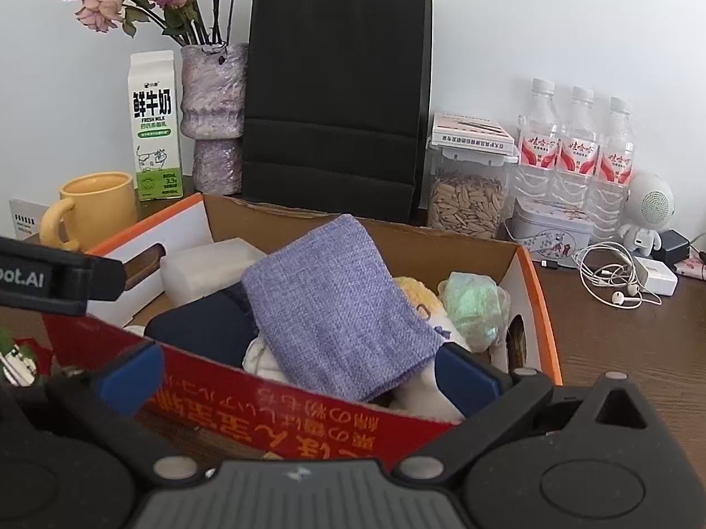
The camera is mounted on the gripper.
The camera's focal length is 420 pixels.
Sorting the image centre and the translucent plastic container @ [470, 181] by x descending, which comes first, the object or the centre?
the object

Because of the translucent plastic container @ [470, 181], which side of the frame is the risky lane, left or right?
right

